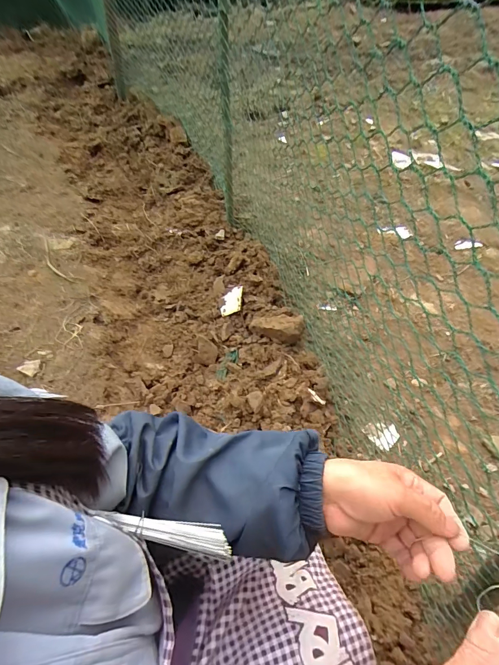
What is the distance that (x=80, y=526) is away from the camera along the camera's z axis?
7.96 inches

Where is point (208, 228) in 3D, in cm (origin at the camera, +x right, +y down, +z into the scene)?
(-12.8, -31.9, 108.1)

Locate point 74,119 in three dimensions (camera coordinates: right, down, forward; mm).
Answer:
(-843, -1022, 1689)

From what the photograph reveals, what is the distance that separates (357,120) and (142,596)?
1.86 m

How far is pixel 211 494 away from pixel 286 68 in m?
2.19

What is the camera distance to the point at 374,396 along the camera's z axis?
775 millimetres

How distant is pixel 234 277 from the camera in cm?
94.0

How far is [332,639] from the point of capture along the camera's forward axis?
339 millimetres

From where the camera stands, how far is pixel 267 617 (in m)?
0.36

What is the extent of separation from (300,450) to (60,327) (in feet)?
2.74

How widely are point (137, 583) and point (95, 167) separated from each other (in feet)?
5.23

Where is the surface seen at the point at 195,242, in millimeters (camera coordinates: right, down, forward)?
(-164, -274, 1068)

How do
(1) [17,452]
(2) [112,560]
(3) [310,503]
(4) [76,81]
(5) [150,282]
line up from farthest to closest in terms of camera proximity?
(4) [76,81]
(5) [150,282]
(3) [310,503]
(2) [112,560]
(1) [17,452]

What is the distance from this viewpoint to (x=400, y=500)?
0.28 meters

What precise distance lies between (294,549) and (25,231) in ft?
4.13

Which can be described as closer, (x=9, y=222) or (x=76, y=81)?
(x=9, y=222)

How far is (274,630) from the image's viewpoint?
347mm

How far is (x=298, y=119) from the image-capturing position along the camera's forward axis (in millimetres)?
1624

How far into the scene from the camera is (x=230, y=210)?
1.08 m

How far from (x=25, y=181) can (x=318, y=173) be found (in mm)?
1116

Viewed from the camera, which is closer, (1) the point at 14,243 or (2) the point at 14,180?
(1) the point at 14,243

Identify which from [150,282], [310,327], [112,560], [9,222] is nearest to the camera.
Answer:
[112,560]
